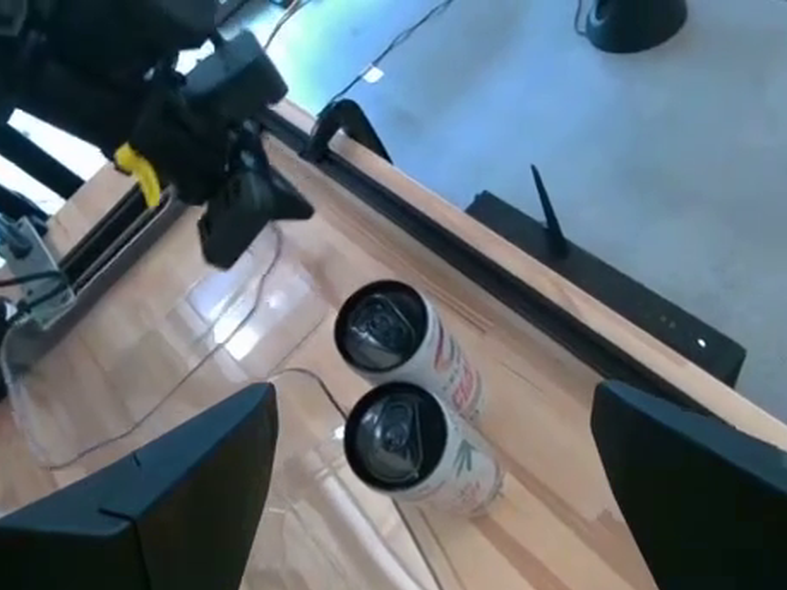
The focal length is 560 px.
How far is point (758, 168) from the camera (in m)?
1.31
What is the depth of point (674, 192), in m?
1.36
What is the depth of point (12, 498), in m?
0.55
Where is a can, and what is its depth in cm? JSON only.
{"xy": [419, 455], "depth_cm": 26.5}
